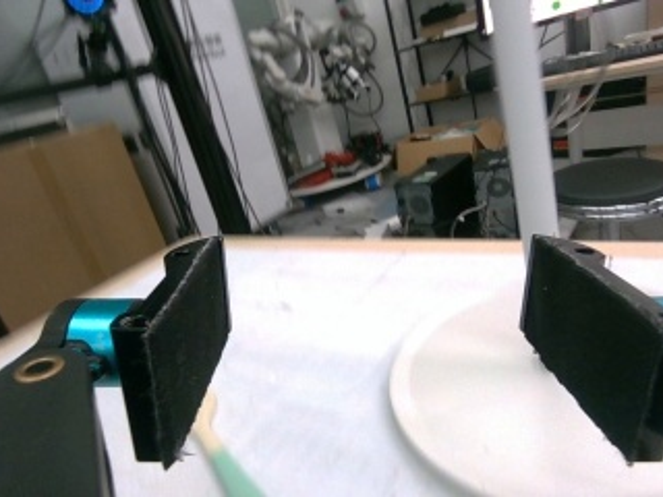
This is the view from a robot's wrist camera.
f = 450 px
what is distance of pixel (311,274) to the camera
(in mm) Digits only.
522

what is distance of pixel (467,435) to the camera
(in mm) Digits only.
244

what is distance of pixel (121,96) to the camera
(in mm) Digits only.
2207

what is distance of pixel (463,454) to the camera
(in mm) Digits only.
234

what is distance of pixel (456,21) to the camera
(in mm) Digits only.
2801

